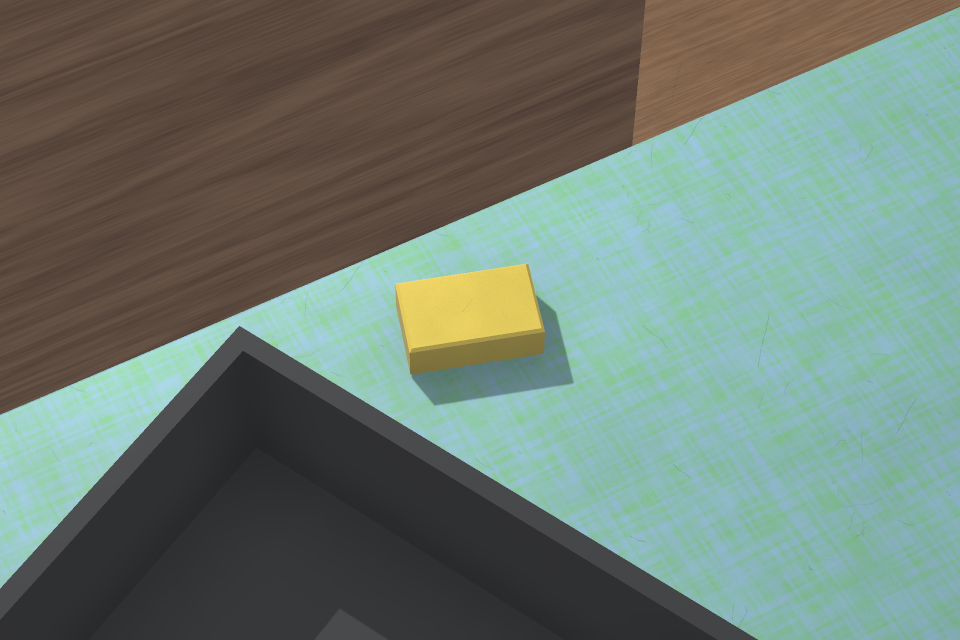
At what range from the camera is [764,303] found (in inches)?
40.40

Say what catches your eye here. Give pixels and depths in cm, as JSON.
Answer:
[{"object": "block", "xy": [469, 318], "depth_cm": 99.8}]

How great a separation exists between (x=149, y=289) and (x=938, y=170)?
0.623m

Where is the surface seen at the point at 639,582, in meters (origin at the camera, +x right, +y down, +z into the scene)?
(0.057, 0.095, 0.867)

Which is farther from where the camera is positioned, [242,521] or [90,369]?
[90,369]

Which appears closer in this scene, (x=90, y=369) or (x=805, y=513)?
(x=805, y=513)

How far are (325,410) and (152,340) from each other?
678mm

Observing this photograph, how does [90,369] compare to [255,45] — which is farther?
[90,369]

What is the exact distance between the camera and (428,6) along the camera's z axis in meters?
1.449

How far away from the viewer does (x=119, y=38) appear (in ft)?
4.383

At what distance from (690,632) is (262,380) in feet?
0.639

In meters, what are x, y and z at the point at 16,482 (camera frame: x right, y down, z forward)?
(-0.188, 0.066, 0.975)

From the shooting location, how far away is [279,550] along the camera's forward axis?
0.955 m

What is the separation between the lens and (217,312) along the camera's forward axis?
1.587 meters

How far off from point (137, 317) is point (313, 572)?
626 millimetres

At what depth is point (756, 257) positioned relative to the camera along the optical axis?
103.9 cm

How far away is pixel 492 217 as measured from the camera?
1051mm

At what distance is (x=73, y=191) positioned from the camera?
4.653 ft
